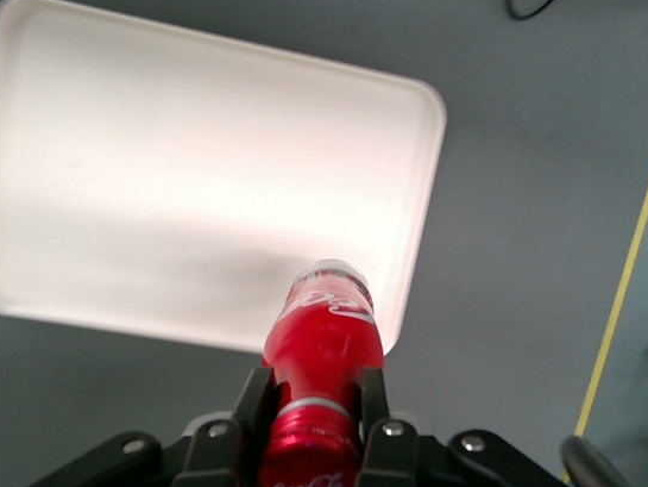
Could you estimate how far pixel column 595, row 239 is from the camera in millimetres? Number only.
450
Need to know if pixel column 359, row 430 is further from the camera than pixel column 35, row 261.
no
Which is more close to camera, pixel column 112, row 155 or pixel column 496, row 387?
pixel column 112, row 155
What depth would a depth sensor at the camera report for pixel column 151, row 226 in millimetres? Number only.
414
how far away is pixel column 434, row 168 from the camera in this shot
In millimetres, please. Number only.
425
